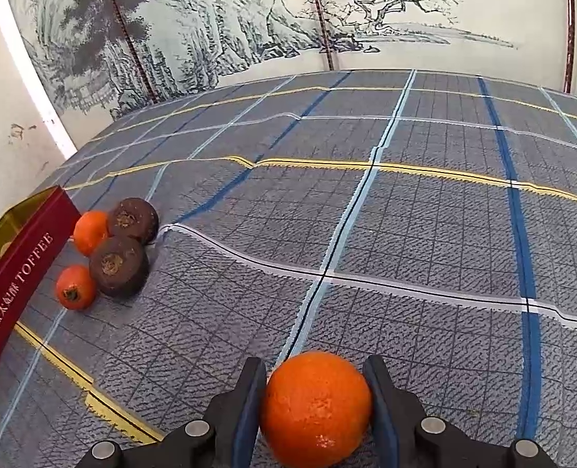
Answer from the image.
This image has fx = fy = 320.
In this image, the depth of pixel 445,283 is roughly 141 millimeters.
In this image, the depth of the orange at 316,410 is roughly 82 millimeters.
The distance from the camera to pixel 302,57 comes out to 633 millimeters.
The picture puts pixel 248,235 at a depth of 204 millimeters.
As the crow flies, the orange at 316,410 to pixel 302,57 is 706 millimeters.
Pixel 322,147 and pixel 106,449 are 265 millimeters apart.
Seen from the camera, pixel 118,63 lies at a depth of 735 millimeters.
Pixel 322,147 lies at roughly 277 millimeters from the camera.
